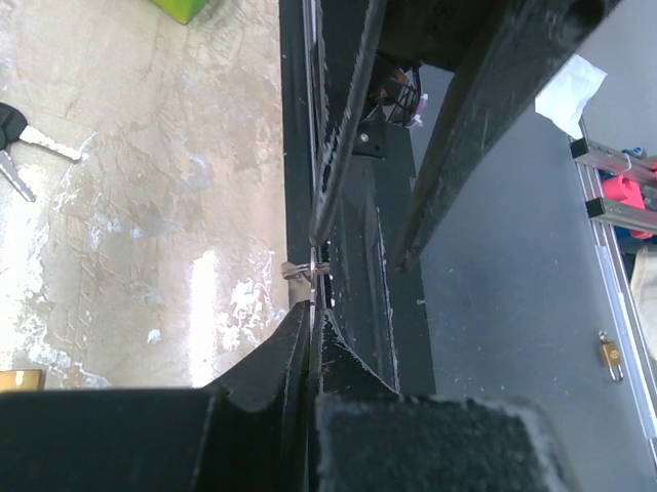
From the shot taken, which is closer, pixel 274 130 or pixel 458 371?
pixel 274 130

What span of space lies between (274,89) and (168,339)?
0.861 feet

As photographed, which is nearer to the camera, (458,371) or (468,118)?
(468,118)

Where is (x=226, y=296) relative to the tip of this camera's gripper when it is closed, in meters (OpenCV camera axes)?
(-0.079, 0.014, 0.172)

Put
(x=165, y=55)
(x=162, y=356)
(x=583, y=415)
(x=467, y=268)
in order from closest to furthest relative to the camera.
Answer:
(x=162, y=356), (x=165, y=55), (x=467, y=268), (x=583, y=415)

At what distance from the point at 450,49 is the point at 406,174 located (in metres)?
0.323

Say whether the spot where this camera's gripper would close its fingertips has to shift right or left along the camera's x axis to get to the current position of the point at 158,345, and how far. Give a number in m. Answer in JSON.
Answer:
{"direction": "left", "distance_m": 0.118}

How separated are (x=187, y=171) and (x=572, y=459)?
541mm

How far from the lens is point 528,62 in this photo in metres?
0.092

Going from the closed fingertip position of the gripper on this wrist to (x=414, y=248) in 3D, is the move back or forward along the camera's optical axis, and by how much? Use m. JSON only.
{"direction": "back", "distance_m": 0.027}

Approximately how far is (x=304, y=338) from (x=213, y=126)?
0.299 metres

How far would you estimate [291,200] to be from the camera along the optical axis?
37.8 cm

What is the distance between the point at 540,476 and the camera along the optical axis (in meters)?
0.029

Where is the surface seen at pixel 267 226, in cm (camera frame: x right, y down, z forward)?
(-6.0, -2.1, 35.8)

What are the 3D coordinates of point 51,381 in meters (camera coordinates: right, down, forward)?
(-0.177, 0.083, 0.247)

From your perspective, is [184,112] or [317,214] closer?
[317,214]

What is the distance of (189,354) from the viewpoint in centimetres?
29.4

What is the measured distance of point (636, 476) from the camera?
54.2 centimetres

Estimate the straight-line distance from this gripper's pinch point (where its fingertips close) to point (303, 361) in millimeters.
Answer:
55

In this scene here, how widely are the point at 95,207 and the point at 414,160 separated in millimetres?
335

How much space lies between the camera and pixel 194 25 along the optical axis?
375 millimetres

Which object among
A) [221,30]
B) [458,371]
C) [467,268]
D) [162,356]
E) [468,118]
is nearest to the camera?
[468,118]

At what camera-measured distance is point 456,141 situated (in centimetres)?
10.3

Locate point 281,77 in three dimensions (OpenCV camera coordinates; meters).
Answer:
(-0.055, -0.179, 0.414)

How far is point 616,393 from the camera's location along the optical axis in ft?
1.885

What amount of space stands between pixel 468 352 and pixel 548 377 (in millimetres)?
148

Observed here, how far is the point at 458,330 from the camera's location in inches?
17.21
